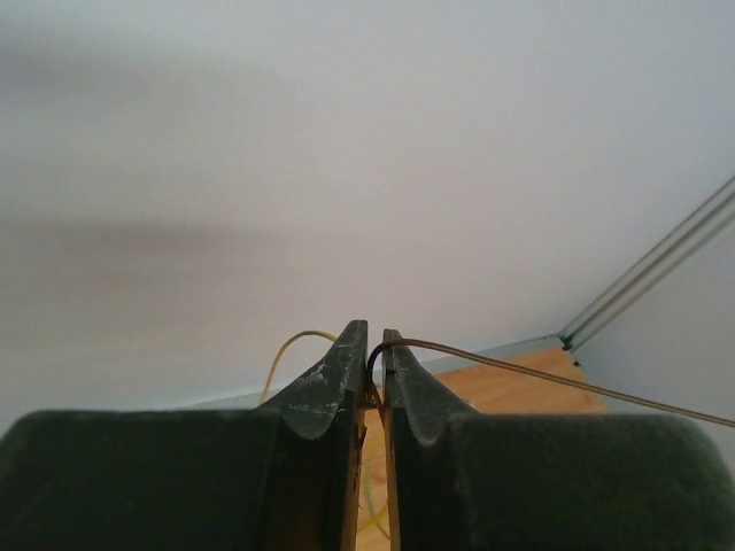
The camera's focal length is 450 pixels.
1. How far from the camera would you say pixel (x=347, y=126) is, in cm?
24.9 centimetres.
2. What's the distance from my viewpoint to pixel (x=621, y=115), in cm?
35.3 centimetres.
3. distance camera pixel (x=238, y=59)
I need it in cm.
19.7 centimetres.
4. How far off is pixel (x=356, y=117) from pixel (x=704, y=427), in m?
0.661 metres.
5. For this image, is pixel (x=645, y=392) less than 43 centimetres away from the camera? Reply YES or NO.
NO.
